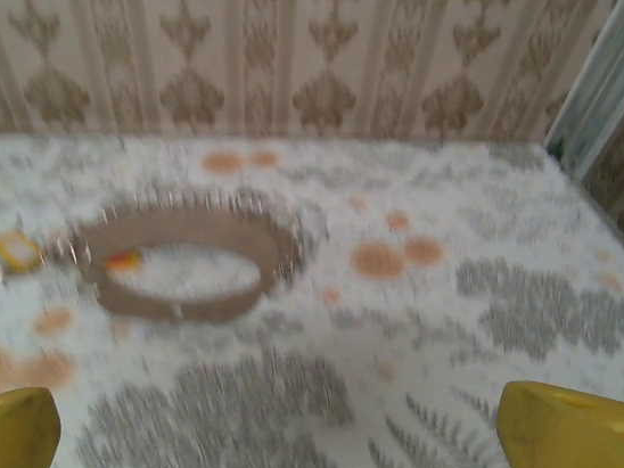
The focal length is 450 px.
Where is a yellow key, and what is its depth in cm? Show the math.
Pixel: (17, 251)
Edge pixels: (5, 258), (29, 239)
Size in pixels = sqrt((29 - 5)^2 + (258 - 239)^2) = 31 px
Actual size ≈ 2.2 cm
Depth = focal length * actual size / size in pixels = 450 * 2.2 / 31 = 31.9 cm
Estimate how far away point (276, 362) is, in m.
0.282
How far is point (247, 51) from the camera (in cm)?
44.4
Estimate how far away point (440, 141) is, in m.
0.515
